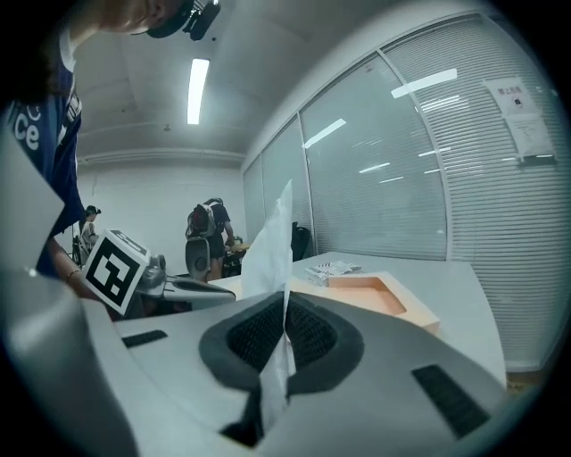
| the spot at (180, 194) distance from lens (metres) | 2.64 |
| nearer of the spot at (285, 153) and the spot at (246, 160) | spot at (285, 153) |
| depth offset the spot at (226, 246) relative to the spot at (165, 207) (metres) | -0.53 |
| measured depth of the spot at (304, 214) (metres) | 1.47 |
